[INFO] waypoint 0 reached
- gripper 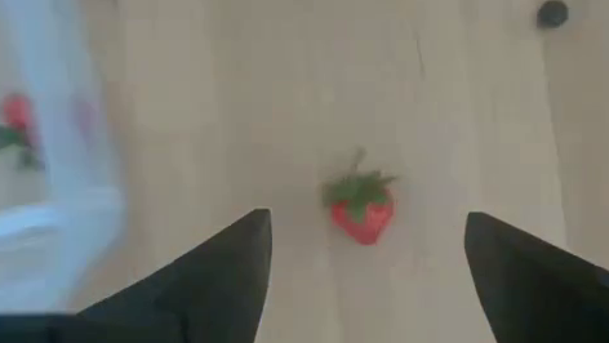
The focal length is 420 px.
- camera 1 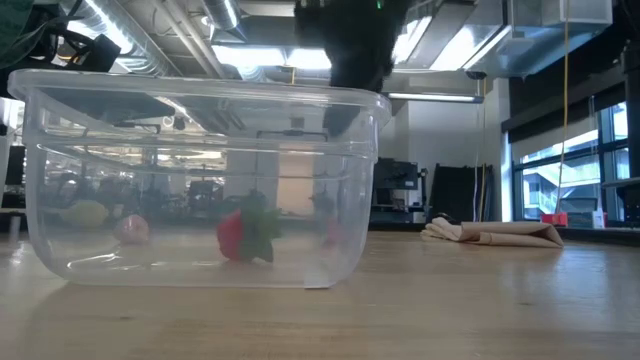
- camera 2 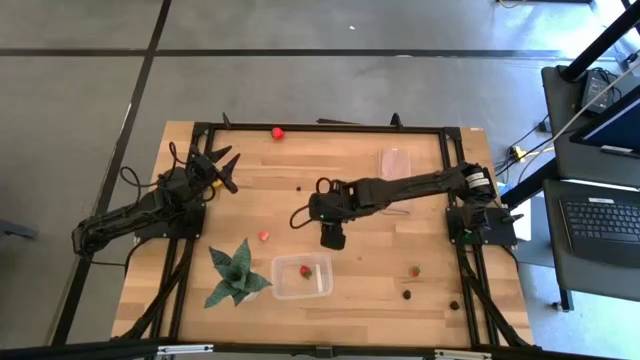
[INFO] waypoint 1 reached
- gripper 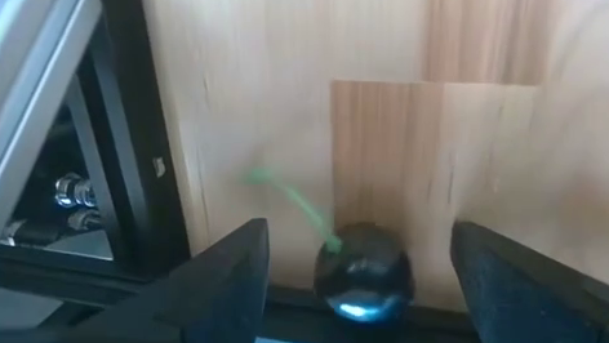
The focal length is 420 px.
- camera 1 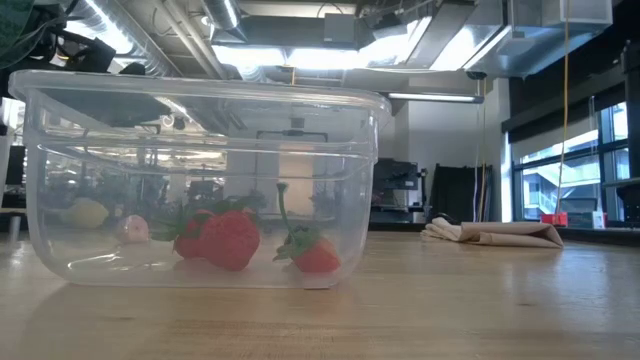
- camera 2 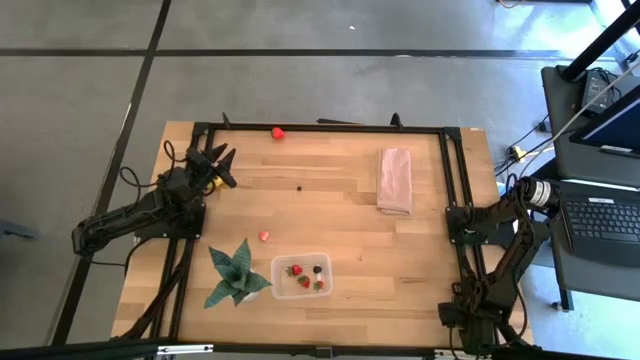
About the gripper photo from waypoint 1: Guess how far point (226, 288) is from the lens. 70 mm
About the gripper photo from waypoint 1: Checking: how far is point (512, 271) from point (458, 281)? 30 mm
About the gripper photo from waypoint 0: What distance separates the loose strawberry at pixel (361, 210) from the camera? 225 mm
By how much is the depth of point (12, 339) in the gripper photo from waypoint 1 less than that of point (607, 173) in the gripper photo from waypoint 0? 193 mm
